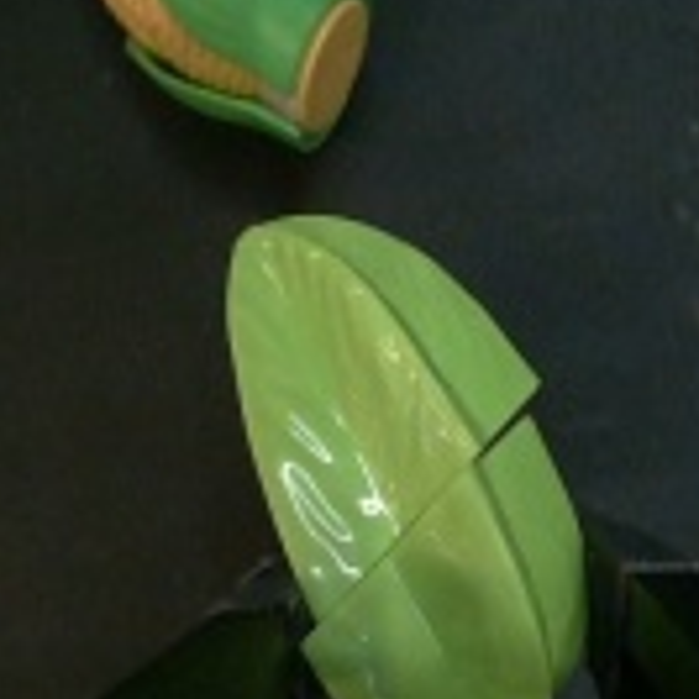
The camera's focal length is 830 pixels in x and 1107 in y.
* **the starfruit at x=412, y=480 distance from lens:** 0.106 metres
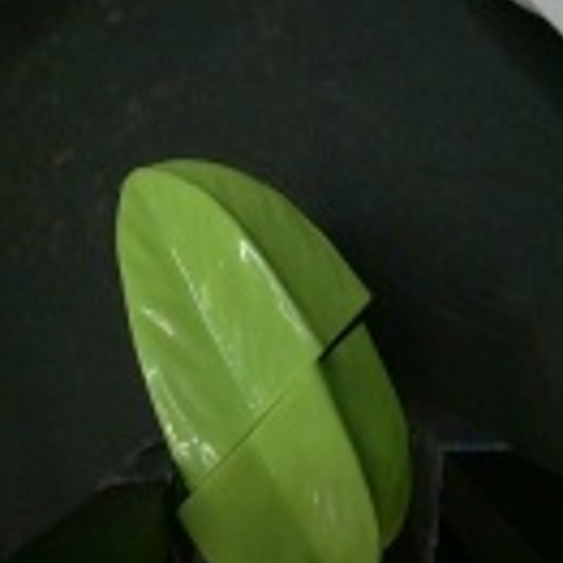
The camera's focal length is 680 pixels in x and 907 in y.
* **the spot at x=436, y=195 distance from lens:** 0.149 metres
